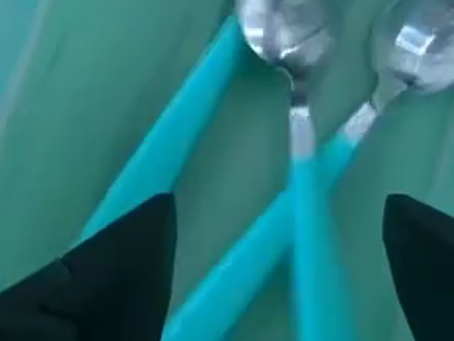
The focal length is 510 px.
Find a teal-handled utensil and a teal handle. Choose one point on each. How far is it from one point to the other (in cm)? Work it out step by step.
Teal-handled utensil: pixel (435, 28), depth ≈ 18.7 cm
Teal handle: pixel (149, 174), depth ≈ 18.5 cm
Gap in the image plane ≈ 11.8 cm
Depth gap = 18.7 − 18.5 = 0.2 cm
Straight-line distance = √(gap in the image plane² + depth gap²) = √(11.8² + 0.2²) = 11.8 cm
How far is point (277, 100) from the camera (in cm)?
19.9
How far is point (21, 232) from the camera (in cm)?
18.9
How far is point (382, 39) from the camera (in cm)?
19.4
